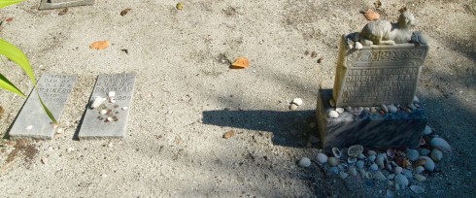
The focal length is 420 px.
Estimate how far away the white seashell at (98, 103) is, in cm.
337.5
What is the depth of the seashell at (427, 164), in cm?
290.6
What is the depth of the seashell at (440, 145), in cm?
303.1
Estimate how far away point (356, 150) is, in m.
2.994
